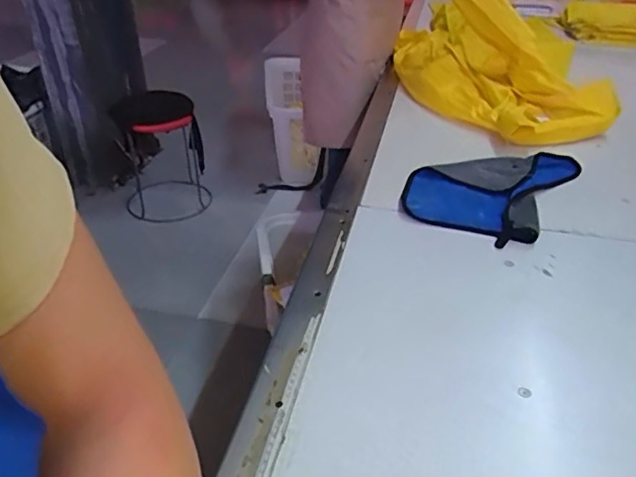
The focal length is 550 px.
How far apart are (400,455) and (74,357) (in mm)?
358

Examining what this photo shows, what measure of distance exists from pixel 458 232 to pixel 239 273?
3.653 feet

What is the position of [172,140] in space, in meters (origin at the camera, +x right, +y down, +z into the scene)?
(-0.670, -0.458, 2.627)

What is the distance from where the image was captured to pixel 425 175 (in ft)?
3.300

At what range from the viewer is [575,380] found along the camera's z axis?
0.633m

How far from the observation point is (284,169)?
2.792 m

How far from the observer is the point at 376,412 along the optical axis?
23.02 inches

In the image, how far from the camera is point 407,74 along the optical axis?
1.352m

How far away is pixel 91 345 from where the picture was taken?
28.0 cm

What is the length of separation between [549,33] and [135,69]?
1.786 m

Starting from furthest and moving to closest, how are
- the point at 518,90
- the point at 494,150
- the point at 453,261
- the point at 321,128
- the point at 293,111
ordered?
the point at 293,111 → the point at 321,128 → the point at 518,90 → the point at 494,150 → the point at 453,261

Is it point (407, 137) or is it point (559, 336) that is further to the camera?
point (407, 137)

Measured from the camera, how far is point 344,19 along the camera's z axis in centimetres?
133.1

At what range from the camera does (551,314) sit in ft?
2.404

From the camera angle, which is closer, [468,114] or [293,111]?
[468,114]

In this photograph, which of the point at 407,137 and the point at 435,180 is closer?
the point at 435,180

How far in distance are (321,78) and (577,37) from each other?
103.7cm

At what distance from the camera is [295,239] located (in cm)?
170.2

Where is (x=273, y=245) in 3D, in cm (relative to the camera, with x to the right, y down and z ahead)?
(-13.1, 2.0, 168.5)

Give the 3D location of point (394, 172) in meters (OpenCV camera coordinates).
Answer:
(0.192, -0.165, 1.369)

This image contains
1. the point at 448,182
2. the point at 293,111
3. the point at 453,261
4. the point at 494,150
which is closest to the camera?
the point at 453,261

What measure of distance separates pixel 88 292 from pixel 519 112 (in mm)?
1042

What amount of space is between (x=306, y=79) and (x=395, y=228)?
0.699 m
